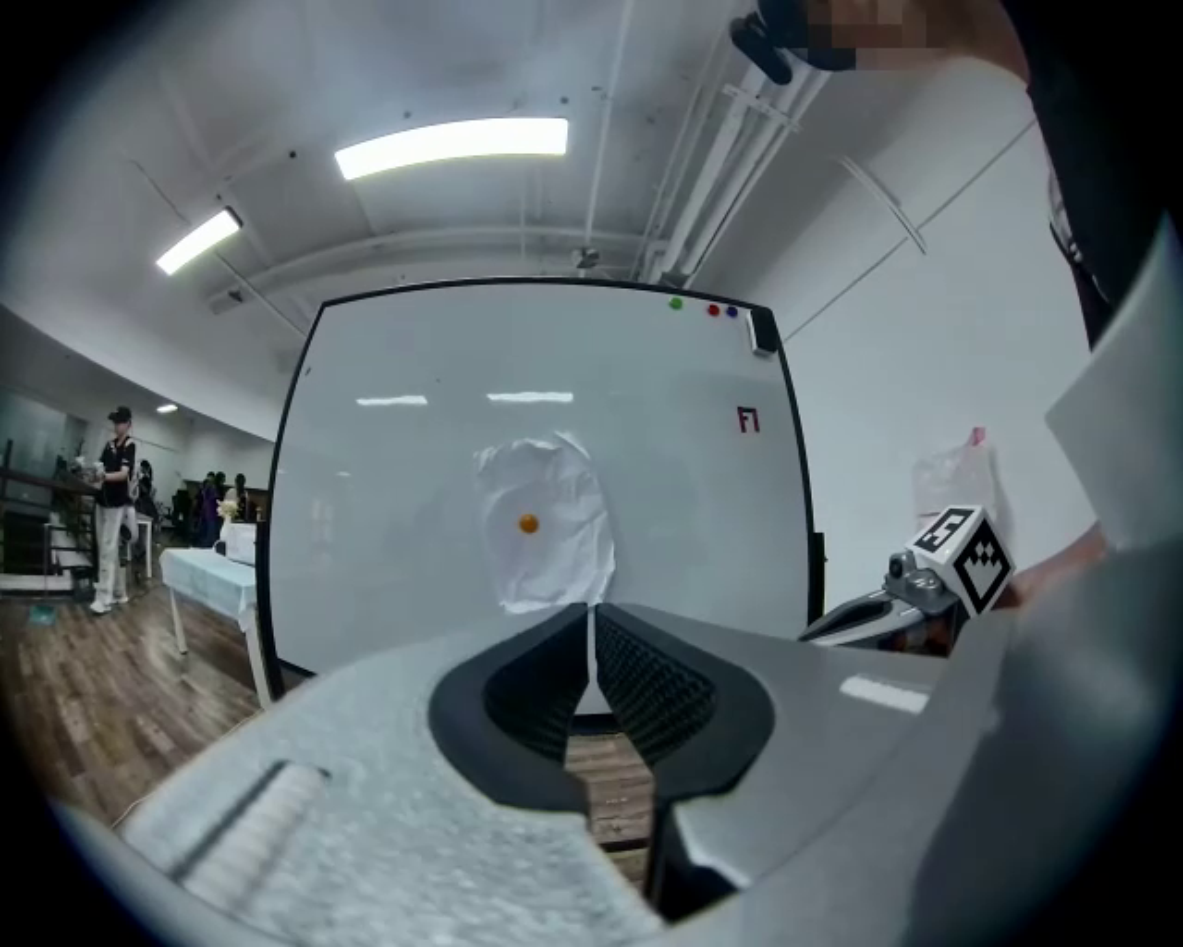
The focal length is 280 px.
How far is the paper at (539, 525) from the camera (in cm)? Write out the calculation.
Actual size ≈ 20.8 cm
Opposite edges: (485, 536), (605, 512)
Apparent size = √((605 − 485)² + (536 − 512)²) = 122 px
Distance = focal length × actual size / apparent size = 280 × 20.8 / 122 = 47.7 cm
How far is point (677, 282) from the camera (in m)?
1.859
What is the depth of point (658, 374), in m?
0.546
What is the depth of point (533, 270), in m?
2.291
